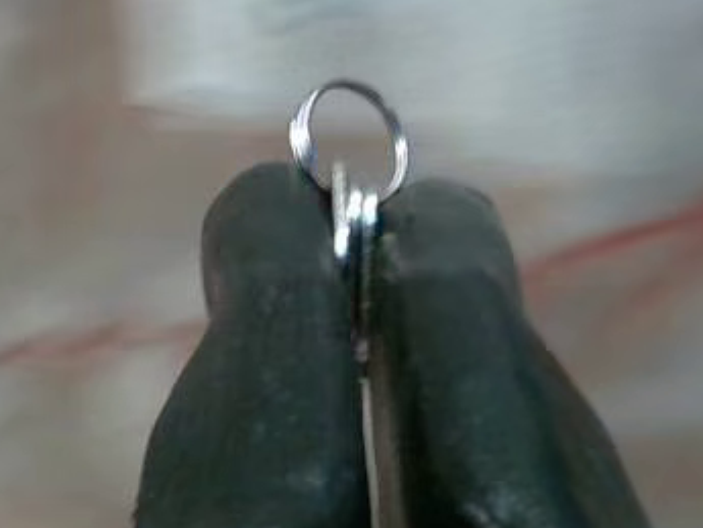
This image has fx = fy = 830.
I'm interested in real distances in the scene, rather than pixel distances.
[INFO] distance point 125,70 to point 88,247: 4.8 centimetres
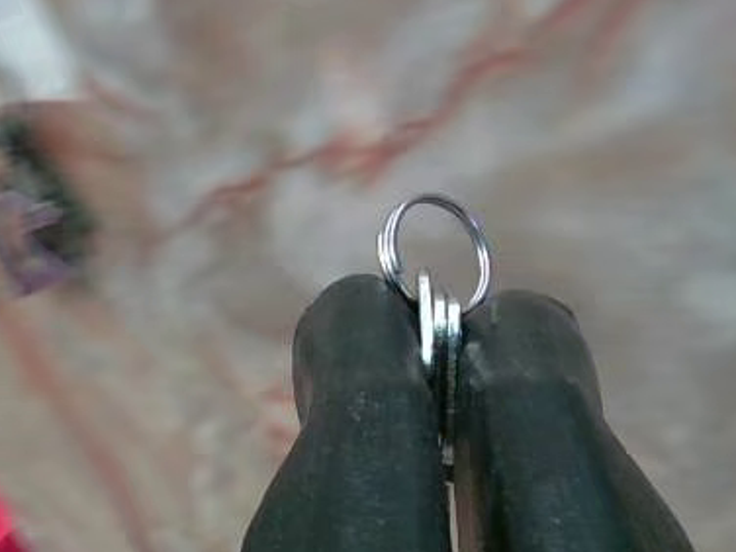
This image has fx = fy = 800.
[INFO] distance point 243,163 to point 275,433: 13.0 centimetres
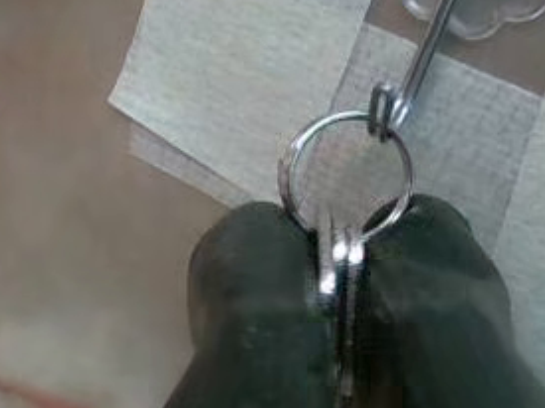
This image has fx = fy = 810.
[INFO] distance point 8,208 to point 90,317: 2.3 centimetres
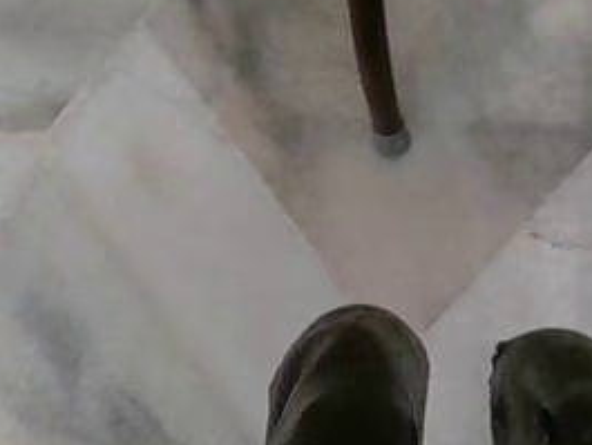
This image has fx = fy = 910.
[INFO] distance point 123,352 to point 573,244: 33.0 centimetres
